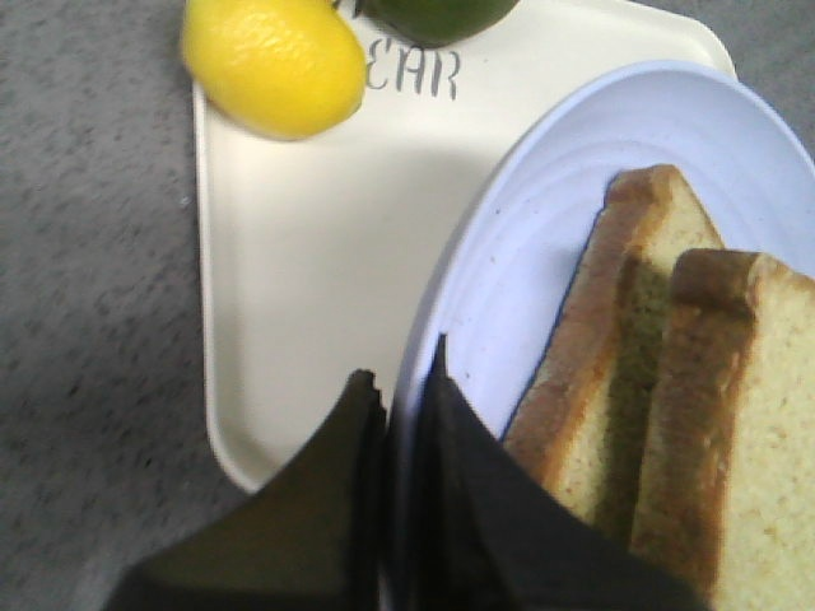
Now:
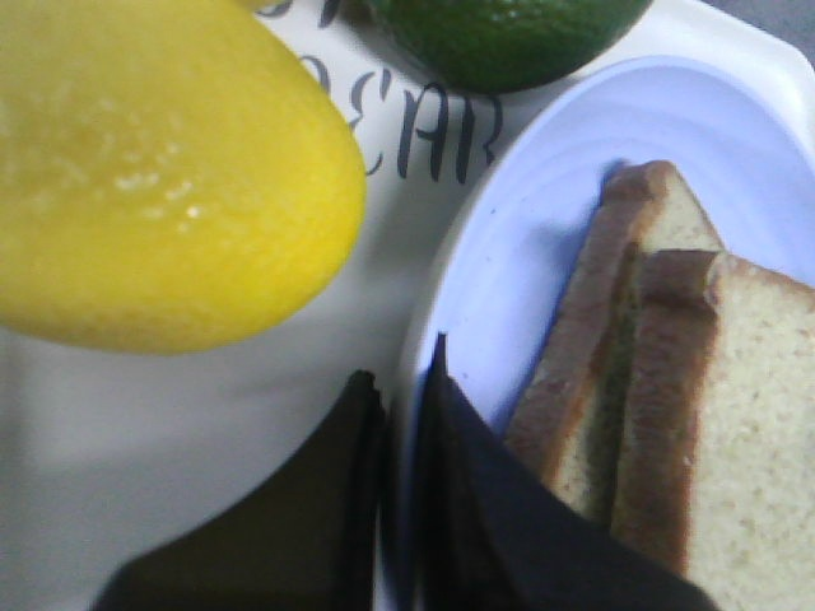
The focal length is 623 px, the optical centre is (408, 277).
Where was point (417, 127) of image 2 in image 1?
[407, 67]
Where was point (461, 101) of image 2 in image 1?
[433, 54]
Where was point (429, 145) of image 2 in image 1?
[414, 76]
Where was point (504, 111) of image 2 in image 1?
[462, 59]
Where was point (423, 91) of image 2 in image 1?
[410, 48]
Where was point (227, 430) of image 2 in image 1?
[312, 198]
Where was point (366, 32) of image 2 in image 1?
[375, 19]
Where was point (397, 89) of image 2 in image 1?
[395, 48]
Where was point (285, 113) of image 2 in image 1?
[325, 26]
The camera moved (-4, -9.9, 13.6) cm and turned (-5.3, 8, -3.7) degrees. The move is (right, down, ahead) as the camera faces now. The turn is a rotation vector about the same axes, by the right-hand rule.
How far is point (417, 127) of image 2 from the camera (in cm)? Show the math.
Match in image 1: (407, 67)
Lens distortion: small
Corrected for the turn = (407, 67) rotated by (5.3, -8, 3.7) degrees = (334, -4)
Disparity in y = -4 − 127 = -131 px
Pixels from centre = -4 − 277 = -281 px
Depth = (focal length × move down − pixels from centre × move ahead) / disparity = (623 × (-9.9) − (-281) × 13.6) / (-131) = (-6167.7 − (-3821.6)) / (-131) = -2346.1 / (-131) = 17.9 cm
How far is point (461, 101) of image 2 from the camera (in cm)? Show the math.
Match in image 1: (433, 54)
Lens distortion: small
Corrected for the turn = (433, 54) rotated by (5.3, -8, 3.7) degrees = (362, -15)
Disparity in y = -15 − 101 = -116 px
Pixels from centre = -15 − 277 = -292 px
Depth = (focal length × move down − pixels from centre × move ahead) / disparity = (623 × (-9.9) − (-292) × 13.6) / (-116) = (-6167.7 − (-3971.2)) / (-116) = -2196.5 / (-116) = 18.9 cm
